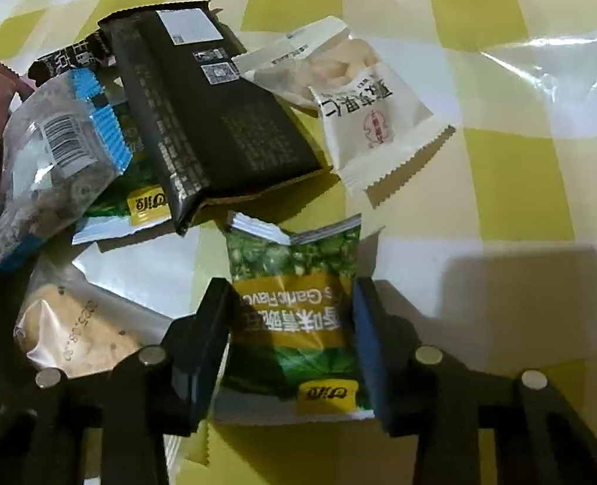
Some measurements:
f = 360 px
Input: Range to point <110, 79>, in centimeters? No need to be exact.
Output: 15 centimeters.
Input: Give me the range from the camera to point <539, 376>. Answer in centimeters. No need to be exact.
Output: 7 centimeters.
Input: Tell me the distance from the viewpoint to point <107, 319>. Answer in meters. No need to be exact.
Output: 0.11 meters.
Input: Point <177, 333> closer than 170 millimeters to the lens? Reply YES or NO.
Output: YES.
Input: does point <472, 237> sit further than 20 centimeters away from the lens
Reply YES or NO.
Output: NO.
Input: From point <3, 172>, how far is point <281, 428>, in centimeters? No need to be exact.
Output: 16 centimeters.
